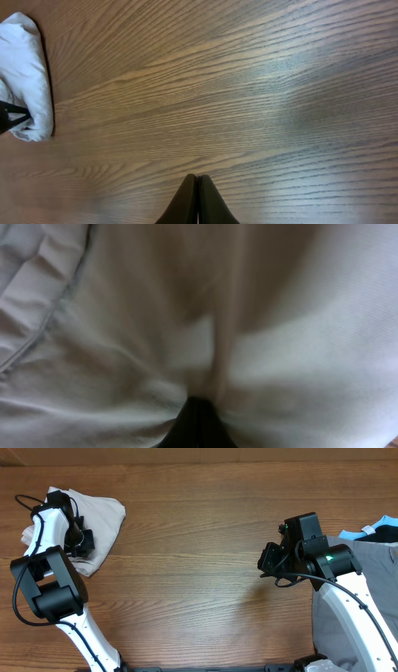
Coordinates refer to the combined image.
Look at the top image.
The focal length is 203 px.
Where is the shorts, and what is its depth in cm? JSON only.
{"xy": [25, 69], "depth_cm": 44.1}
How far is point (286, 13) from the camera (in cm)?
22.6
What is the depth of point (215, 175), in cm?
31.3
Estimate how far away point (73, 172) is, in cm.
50.1
